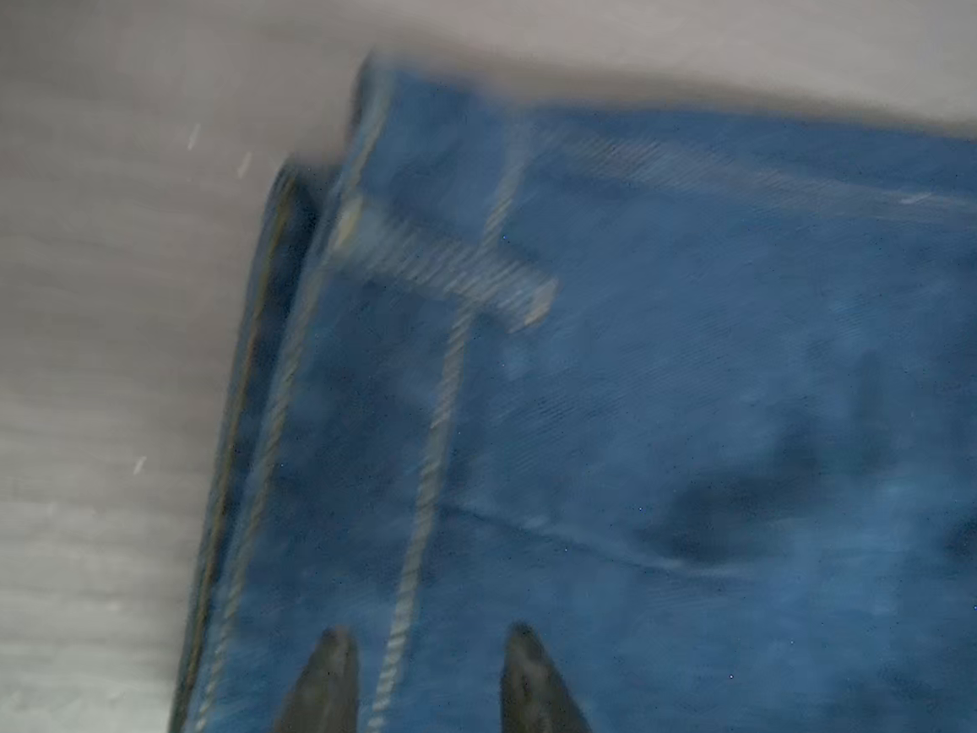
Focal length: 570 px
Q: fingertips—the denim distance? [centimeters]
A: 13.2
